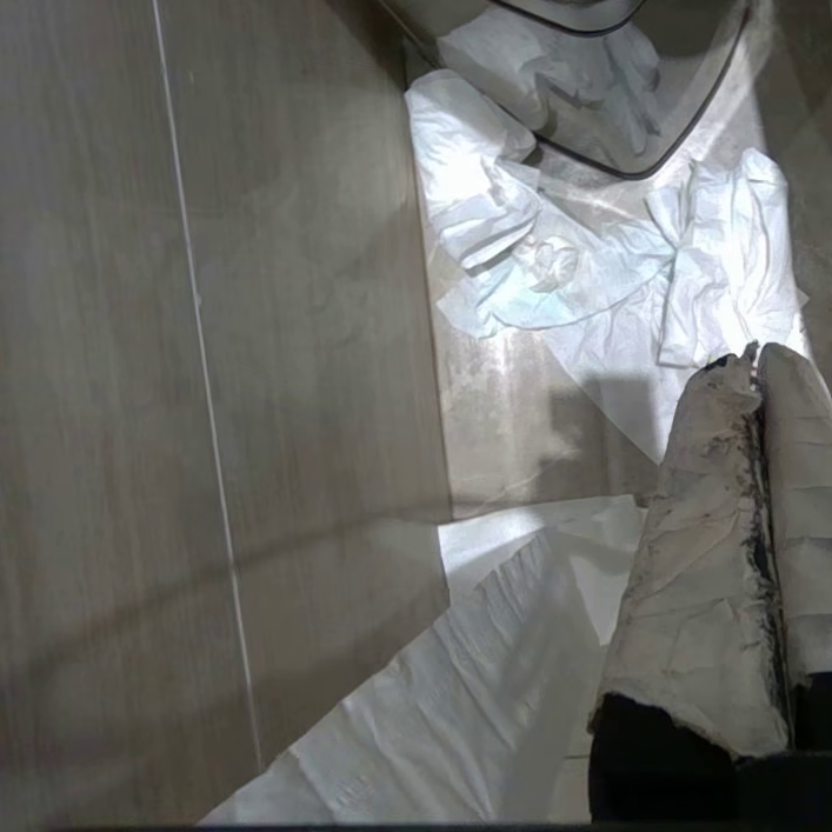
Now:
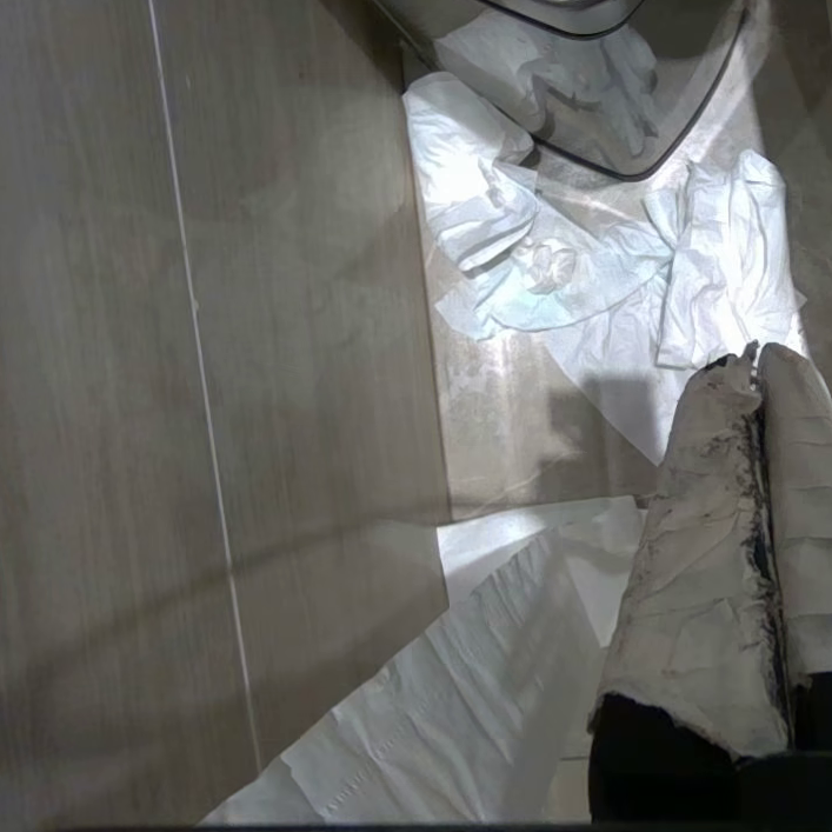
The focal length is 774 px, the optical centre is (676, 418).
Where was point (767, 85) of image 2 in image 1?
[770, 84]
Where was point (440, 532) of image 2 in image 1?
[442, 530]
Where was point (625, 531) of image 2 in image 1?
[626, 530]
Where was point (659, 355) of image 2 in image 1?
[661, 354]
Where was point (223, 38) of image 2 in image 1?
[226, 34]
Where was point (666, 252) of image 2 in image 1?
[668, 250]
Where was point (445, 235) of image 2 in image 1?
[447, 233]
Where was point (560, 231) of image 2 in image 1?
[562, 229]
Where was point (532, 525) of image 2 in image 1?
[533, 523]
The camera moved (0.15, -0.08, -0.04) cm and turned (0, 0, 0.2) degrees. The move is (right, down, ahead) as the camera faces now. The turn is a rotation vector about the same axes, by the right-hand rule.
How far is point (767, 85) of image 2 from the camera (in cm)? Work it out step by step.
Match in image 1: (770, 84)
Lens distortion: small
Corrected for the turn = (770, 84) rotated by (0, 0, -0.2) degrees = (769, 84)
Parallax in x = 769 - 767 = 2 px, too small to triangulate
Estimated depth ≈ 57.4 cm
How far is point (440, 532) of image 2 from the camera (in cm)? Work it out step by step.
Match in image 1: (442, 530)
Lens distortion: small
Corrected for the turn = (442, 530) rotated by (0, 0, -0.2) degrees = (442, 531)
Parallax in x = 442 - 440 = 2 px, too small to triangulate
Estimated depth ≈ 59.1 cm
